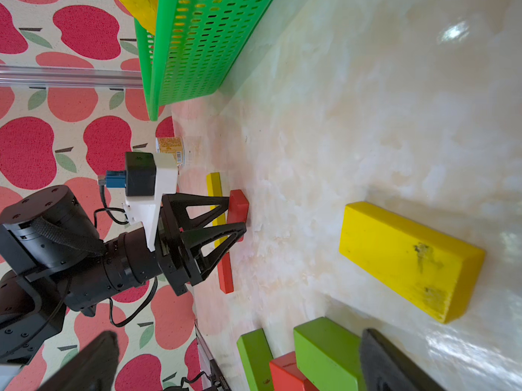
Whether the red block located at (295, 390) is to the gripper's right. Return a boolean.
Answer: true
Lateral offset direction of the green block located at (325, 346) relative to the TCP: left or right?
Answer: right
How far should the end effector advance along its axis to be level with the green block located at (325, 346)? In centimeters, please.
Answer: roughly 4.6 centimeters
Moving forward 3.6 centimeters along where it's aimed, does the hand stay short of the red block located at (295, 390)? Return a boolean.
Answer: true
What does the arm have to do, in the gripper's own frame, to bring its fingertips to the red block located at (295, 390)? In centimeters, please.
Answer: right by 4.6 centimeters, down by 12.4 centimeters, forward by 5.3 centimeters
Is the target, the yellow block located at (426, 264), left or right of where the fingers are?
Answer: right
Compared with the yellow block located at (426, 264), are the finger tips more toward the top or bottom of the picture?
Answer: bottom
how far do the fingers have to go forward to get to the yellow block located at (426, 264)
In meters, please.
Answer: roughly 0.024 meters
